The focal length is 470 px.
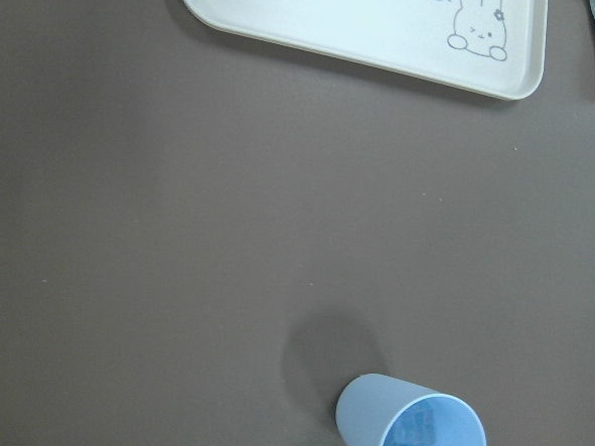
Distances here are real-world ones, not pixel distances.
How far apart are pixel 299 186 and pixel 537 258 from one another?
0.225 metres

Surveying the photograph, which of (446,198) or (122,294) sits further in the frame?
(446,198)

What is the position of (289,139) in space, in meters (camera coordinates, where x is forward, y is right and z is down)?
(0.341, -0.006, -0.061)

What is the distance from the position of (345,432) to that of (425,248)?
0.151 metres

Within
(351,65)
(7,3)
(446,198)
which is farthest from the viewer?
(446,198)

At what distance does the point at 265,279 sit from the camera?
1.089ft

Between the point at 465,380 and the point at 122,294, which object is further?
the point at 465,380

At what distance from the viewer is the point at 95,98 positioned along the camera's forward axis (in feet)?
0.981

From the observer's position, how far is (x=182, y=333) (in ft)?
1.026

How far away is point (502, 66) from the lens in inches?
15.82

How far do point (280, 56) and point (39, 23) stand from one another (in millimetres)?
157

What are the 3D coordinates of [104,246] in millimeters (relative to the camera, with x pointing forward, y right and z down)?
(298, -124, 15)

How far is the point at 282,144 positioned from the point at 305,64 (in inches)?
2.46

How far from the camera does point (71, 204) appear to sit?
29.3cm

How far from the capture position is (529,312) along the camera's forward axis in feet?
1.331

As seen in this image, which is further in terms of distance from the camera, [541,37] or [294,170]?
[541,37]

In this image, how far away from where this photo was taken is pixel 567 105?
16.77 inches

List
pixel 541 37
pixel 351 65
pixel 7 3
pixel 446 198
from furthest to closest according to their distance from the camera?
pixel 541 37 → pixel 446 198 → pixel 351 65 → pixel 7 3

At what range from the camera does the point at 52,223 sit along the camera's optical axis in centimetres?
28.9

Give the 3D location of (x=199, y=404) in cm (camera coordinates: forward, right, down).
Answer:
(31.5, -6.6, 12.3)

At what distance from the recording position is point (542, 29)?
0.409 metres

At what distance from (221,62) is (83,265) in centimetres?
16.4

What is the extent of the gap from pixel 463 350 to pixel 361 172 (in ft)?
0.553
